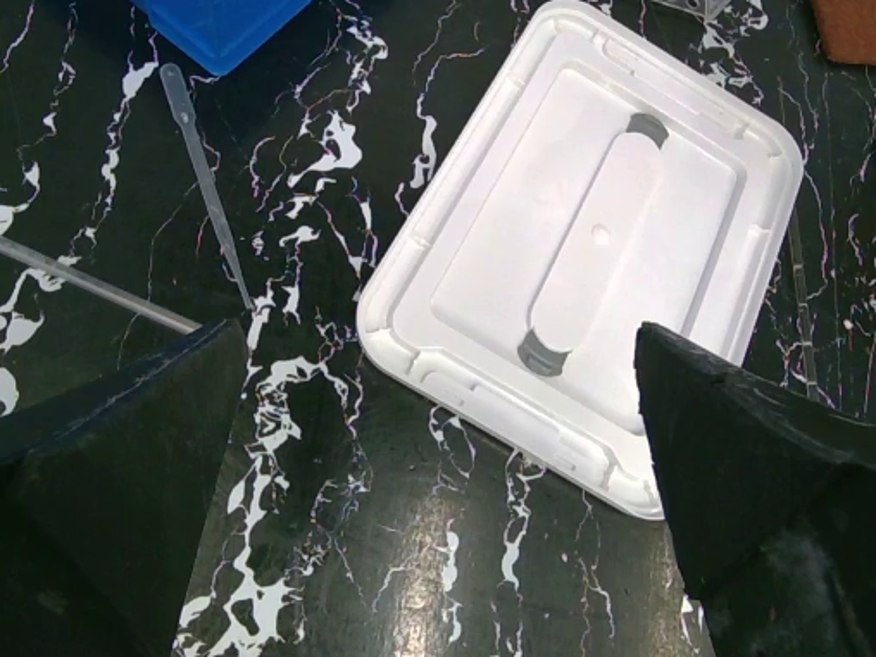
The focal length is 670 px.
In a mirrored, selfie-style preview of this shot, which way from the plastic pipette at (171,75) is the white plastic lid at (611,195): right or left?

left

For someone standing opposite the camera and facing it, is the white plastic lid to their right or left of the plastic pipette?

left

Sliding a ruler held flat across the picture from its top edge downward, which of the plastic pipette or the white plastic lid does the ruler reach first?

the plastic pipette

